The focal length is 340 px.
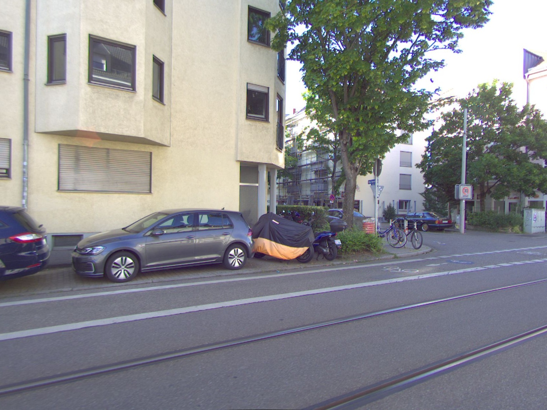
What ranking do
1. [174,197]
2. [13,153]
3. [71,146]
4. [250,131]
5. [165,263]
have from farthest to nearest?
[250,131]
[174,197]
[71,146]
[13,153]
[165,263]

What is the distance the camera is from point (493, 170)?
77.1ft

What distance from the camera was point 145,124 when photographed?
9774 millimetres

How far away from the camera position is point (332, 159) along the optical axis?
37.8m

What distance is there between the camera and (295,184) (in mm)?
48673

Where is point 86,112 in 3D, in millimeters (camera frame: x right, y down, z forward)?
(-4956, -2353, 8824)

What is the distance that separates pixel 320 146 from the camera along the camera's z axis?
1489 inches

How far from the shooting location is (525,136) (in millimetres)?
23640

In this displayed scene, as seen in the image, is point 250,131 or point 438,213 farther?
point 438,213

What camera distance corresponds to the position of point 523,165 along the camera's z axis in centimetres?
2336

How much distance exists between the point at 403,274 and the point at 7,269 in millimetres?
7804

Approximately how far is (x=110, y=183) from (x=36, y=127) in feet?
7.58

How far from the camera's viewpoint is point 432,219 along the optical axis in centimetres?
2411

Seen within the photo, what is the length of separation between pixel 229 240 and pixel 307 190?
39.1 metres

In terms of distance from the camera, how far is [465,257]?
34.3 feet

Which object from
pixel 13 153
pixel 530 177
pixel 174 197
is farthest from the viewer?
pixel 530 177

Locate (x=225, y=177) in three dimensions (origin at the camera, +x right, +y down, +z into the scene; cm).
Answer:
(-174, -96, 1209)

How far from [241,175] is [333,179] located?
76.6 feet

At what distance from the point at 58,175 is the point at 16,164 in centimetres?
100

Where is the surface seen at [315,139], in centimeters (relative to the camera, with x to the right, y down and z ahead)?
(461, -692, 3709)

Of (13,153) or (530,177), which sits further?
(530,177)

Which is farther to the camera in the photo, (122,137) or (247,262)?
(122,137)

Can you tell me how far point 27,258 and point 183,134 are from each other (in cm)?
642
